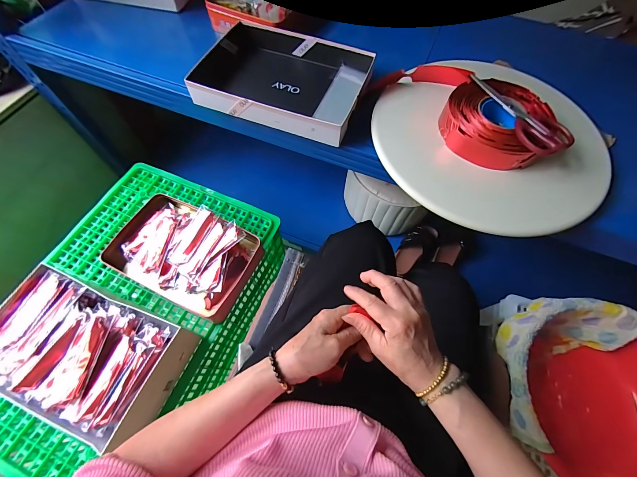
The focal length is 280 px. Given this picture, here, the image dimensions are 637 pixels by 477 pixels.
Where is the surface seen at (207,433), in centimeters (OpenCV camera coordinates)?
(-11.2, 19.7, 28.6)

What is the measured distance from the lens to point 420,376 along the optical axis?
299 mm

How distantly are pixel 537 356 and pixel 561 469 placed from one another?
0.622ft

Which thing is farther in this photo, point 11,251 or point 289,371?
point 11,251

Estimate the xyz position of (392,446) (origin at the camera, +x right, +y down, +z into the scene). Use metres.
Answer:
(0.075, 0.212, 0.289)

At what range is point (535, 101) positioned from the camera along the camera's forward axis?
50.2 cm

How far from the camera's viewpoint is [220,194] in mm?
766

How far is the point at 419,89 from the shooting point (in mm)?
562

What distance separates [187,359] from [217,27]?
73.9 cm

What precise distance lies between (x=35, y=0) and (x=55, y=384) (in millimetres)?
946

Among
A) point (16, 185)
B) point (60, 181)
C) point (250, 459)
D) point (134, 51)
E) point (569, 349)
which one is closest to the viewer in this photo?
point (250, 459)

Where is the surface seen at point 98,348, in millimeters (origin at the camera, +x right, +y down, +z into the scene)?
(-376, 188, 484)

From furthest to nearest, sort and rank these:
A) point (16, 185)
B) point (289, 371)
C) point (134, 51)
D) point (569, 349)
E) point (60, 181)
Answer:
point (60, 181), point (16, 185), point (134, 51), point (569, 349), point (289, 371)

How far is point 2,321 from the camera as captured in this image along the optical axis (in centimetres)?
51.0

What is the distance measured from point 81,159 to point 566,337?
1538 mm

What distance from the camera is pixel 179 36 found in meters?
0.722

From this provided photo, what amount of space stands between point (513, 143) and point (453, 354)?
37.0 cm

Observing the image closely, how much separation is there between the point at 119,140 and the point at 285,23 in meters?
0.753

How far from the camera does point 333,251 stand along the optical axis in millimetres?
539

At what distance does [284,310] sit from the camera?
498mm

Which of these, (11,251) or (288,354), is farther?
(11,251)

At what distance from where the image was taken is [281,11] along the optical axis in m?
0.605

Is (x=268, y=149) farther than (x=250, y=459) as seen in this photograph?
Yes
